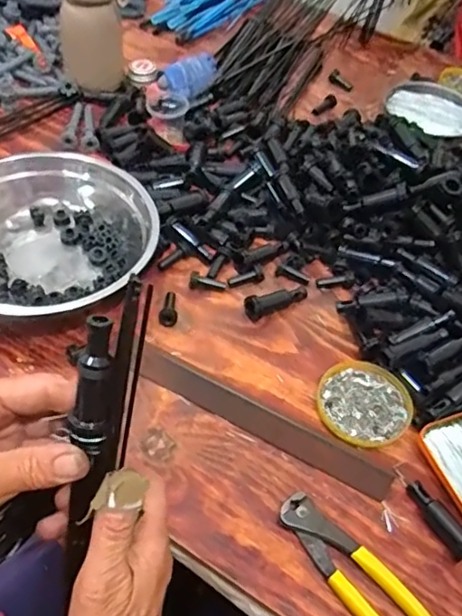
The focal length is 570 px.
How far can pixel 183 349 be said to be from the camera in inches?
21.35

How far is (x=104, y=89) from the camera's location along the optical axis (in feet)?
2.642

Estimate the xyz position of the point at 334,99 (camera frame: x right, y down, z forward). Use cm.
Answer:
(14.7, -29.9, 85.7)

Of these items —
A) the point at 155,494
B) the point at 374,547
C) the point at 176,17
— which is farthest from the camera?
the point at 176,17

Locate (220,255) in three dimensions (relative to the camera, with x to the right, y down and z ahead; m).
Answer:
(-0.012, -0.055, 0.612)

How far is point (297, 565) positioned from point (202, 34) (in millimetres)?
826

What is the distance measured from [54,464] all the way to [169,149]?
489mm

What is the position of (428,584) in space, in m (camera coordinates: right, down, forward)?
(0.151, 0.212, 0.428)

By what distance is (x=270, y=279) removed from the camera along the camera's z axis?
62.1 cm

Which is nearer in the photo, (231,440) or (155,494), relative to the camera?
(155,494)

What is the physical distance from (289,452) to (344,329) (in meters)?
0.160

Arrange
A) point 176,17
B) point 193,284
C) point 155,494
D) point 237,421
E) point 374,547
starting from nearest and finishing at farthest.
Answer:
point 155,494 → point 374,547 → point 237,421 → point 193,284 → point 176,17

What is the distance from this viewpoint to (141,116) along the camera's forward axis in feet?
2.494

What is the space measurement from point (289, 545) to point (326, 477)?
6.9 cm

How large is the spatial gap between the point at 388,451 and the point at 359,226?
0.821 ft

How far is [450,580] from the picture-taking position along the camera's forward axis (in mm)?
431

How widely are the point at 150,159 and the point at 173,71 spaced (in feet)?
0.577

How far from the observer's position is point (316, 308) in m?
0.596

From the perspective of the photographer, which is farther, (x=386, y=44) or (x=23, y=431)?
(x=386, y=44)

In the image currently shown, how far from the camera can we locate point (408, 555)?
0.440m

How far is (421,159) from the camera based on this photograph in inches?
26.24

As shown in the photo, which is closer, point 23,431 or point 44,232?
point 23,431

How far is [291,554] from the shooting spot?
0.426 metres
